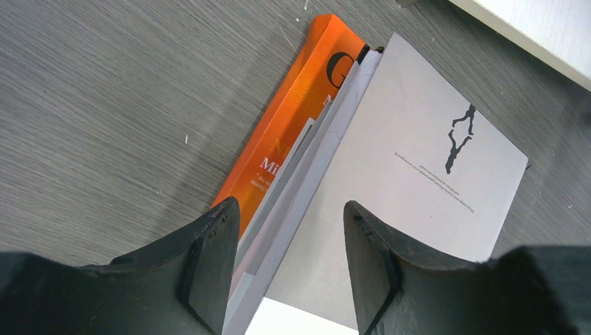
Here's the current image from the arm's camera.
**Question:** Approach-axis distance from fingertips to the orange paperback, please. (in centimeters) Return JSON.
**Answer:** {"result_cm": 13.8}

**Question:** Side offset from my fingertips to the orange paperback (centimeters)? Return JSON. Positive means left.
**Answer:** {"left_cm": -1.8}

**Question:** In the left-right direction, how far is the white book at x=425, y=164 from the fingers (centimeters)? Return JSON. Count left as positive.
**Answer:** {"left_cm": -9.4}

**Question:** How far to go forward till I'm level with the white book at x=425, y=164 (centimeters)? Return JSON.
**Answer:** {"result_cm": 5.6}

